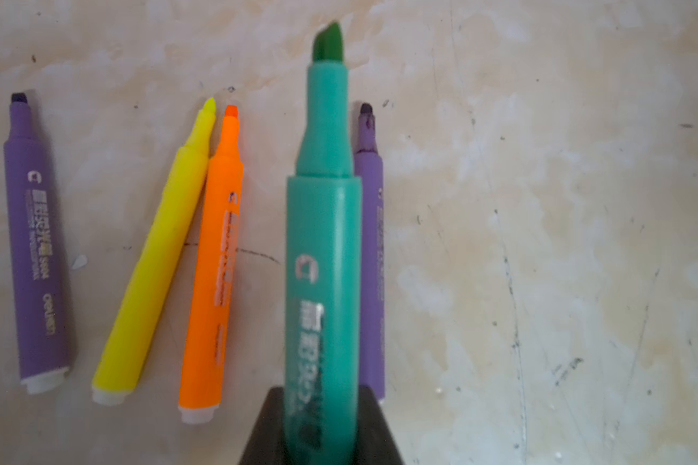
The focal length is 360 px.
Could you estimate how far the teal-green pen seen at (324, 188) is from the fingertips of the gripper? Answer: 6.1 centimeters.
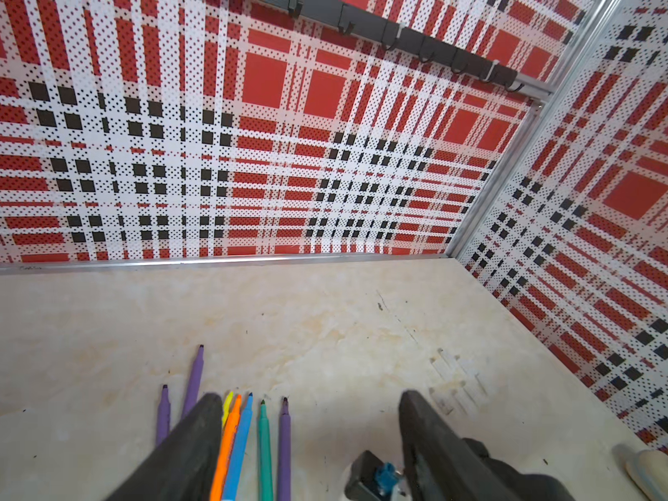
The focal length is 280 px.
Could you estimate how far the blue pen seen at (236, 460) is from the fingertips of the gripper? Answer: 31.6 centimeters.
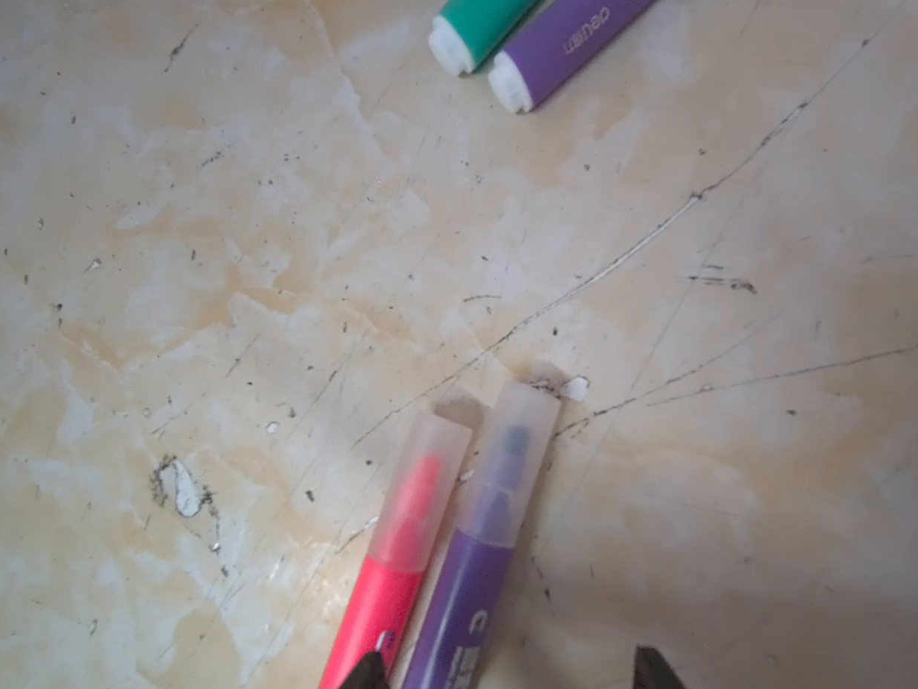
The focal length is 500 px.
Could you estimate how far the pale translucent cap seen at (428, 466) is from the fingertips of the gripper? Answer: 5.2 centimeters.
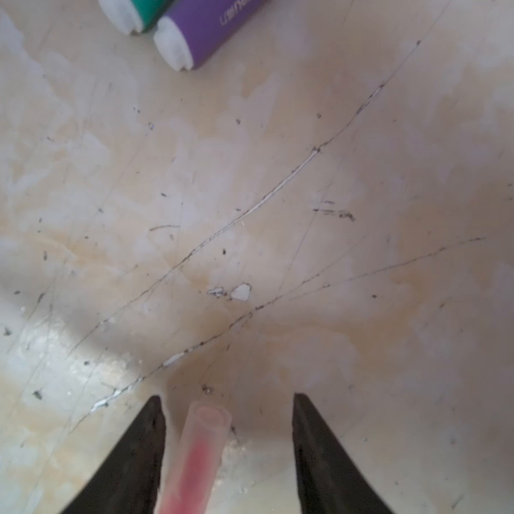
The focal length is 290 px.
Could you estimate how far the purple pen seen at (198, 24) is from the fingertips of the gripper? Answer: 11.9 centimeters.
